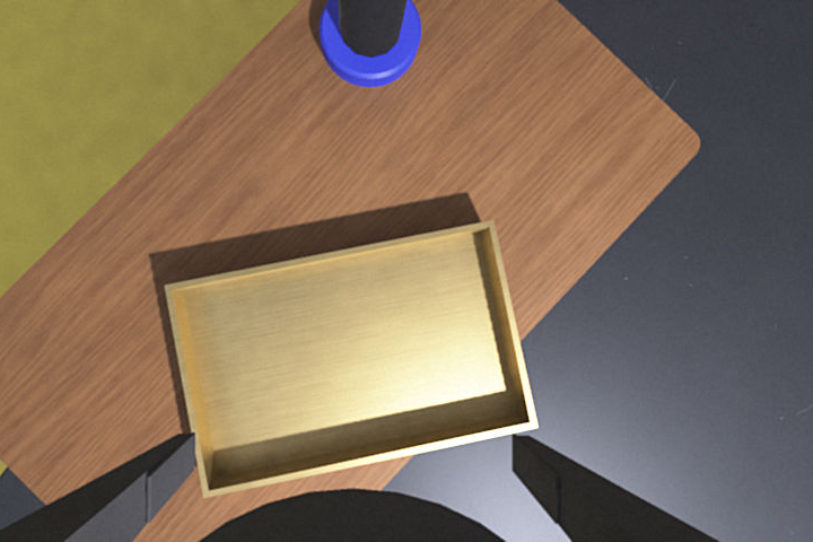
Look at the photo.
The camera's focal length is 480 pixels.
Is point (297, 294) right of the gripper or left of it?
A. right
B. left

B

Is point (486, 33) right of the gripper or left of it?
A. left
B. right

B

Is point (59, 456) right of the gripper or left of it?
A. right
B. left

B

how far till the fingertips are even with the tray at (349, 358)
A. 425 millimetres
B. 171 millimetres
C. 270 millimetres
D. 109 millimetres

C

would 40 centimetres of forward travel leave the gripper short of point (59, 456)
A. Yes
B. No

B

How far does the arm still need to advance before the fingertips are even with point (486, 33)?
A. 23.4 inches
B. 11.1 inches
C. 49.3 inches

B

